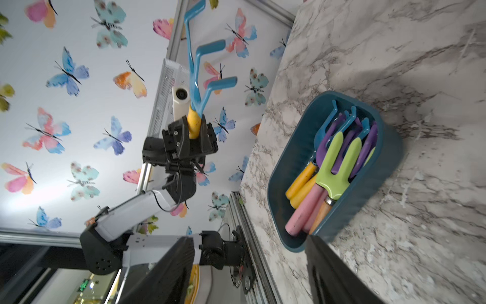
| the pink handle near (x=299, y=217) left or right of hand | right |
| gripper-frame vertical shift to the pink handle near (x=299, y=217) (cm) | 15 down |
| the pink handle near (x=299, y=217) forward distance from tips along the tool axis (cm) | 16 |
